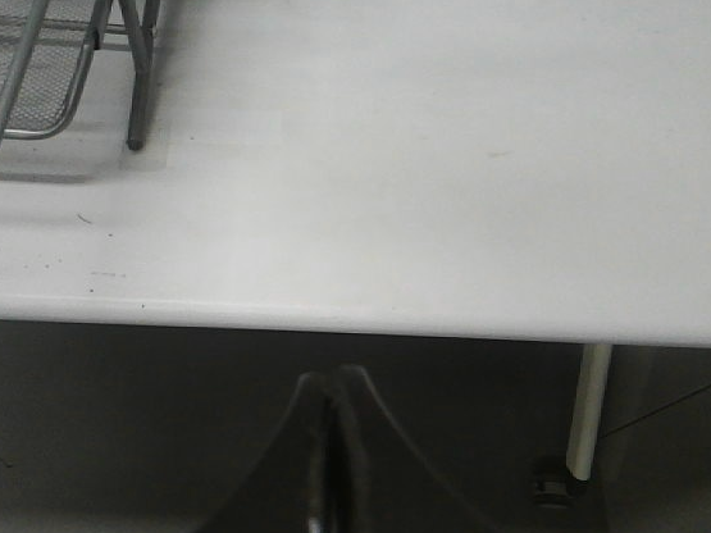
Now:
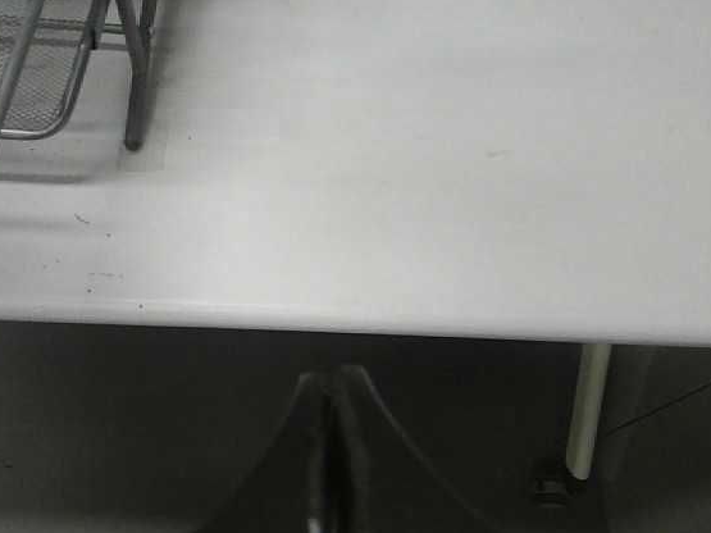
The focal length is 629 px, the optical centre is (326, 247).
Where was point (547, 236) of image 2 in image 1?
[549, 237]
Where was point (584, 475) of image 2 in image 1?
[585, 476]
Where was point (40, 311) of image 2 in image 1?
[42, 311]
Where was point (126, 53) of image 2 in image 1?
[128, 53]
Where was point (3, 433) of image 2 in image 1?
[3, 433]
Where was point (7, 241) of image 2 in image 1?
[9, 240]
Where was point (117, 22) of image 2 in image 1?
[120, 22]
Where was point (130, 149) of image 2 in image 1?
[132, 149]
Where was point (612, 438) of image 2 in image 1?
[613, 440]
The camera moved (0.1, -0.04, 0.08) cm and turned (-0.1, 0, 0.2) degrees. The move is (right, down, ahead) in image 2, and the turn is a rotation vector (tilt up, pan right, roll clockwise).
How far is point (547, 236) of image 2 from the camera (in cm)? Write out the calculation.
Match in image 1: (549, 237)
Lens distortion: small
Corrected for the turn = (549, 237) rotated by (0.1, 0, -0.2) degrees = (549, 235)
Parallax in x = 549 - 547 = 2 px, too small to triangulate
Depth ≈ 40.0 cm
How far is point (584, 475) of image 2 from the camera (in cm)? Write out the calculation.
Match in image 1: (585, 476)
Lens distortion: small
Corrected for the turn = (585, 476) rotated by (0.1, 0, -0.2) degrees = (586, 474)
Parallax in x = 586 - 584 = 2 px, too small to triangulate
Depth ≈ 87.4 cm
